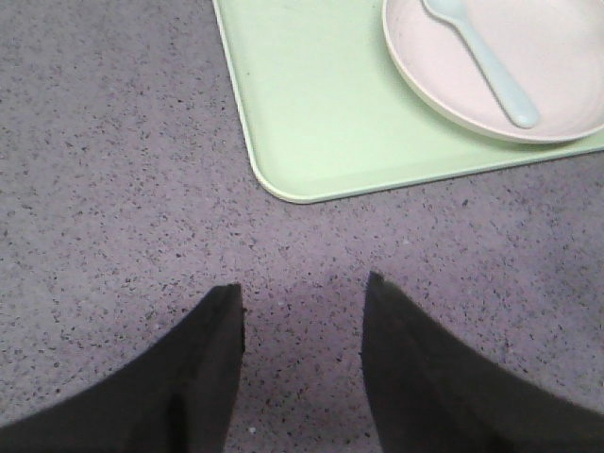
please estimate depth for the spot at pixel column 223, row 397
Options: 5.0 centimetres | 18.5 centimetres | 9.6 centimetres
9.6 centimetres
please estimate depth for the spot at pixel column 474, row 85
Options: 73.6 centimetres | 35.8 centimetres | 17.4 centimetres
35.8 centimetres
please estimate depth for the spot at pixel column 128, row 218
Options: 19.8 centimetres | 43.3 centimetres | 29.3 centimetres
29.3 centimetres
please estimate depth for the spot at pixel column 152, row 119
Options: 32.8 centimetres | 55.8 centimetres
32.8 centimetres
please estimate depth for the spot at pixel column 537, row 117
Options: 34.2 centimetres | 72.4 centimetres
34.2 centimetres
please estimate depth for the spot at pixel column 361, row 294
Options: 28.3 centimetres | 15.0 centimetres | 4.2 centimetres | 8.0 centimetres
28.3 centimetres
